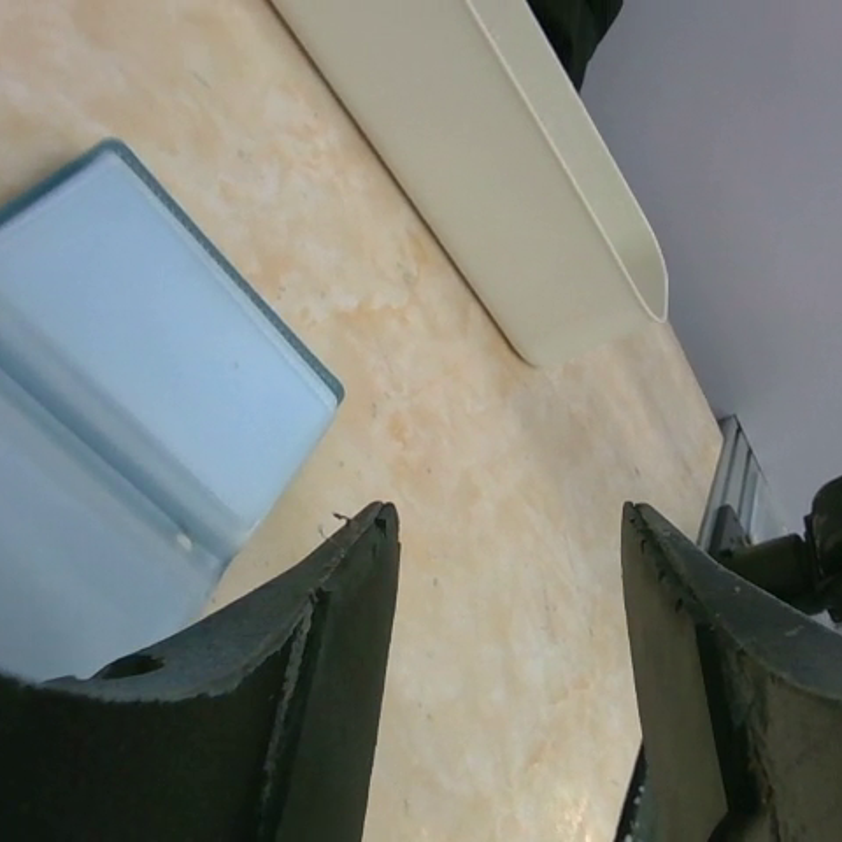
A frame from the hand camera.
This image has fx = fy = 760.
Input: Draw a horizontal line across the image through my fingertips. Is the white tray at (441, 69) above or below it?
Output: above
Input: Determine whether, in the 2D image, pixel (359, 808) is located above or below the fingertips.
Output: below
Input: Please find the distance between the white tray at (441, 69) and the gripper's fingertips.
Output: 10.3 in
